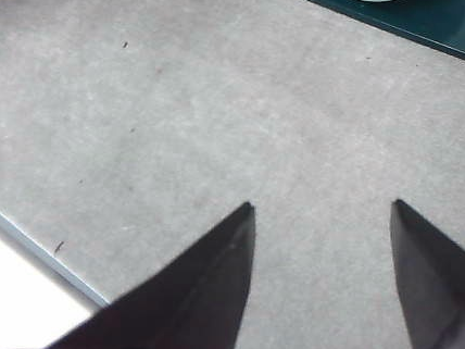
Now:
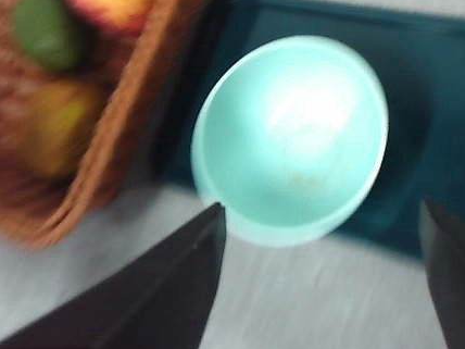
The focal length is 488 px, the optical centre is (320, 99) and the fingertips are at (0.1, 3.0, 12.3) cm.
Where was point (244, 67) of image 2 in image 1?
out of view
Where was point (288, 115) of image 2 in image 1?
out of view
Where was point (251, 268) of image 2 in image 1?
[307, 44]
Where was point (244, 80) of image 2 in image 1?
out of view
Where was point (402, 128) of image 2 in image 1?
out of view
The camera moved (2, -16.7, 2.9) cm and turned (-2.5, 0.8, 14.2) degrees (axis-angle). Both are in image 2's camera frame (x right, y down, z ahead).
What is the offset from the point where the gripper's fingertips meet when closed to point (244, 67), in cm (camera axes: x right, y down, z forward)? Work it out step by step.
Match in image 1: out of view, so can't triangulate
Depth by eye ≈ 32.0 cm
Right of the camera = (x - centre x) × depth / focal length = (244 - 320) × 32.0 / 488 = -5.0 cm
Down from the camera = (y - centre y) × depth / focal length = (67 - 99) × 32.0 / 488 = -2.1 cm
From the fingertips = (right, down, depth) - fingertips = (-5.0, -2.1, 32.0) - (0.1, 3.0, 12.3) = (-5.1, -5.1, 19.7) cm
Between the fingers? no
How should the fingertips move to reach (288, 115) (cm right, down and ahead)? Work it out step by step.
Match in image 1: out of view, so can't triangulate
Depth by eye ≈ 34.5 cm
Right of the camera = (x - centre x) × depth / focal length = (288 - 320) × 34.5 / 488 = -2.3 cm
Down from the camera = (y - centre y) × depth / focal length = (115 - 99) × 34.5 / 488 = 1.1 cm
From the fingertips = (right, down, depth) - fingertips = (-2.3, 1.1, 34.5) - (0.1, 3.0, 12.3) = (-2.4, -1.9, 22.2) cm
Between the fingers? no
